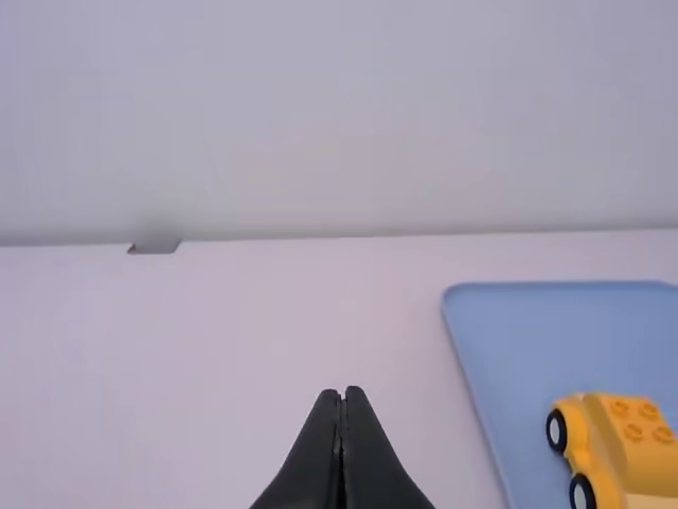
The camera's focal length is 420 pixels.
The distance between the camera and the surface at column 147, row 25 comes out to 48 cm.
The Euclidean distance from the surface at column 269, row 152 to the surface at column 295, row 125 measures 5 cm.
The depth of the surface at column 475, row 175 is 58 cm.
In this image, the depth of the surface at column 295, row 125 is roughly 54 cm.
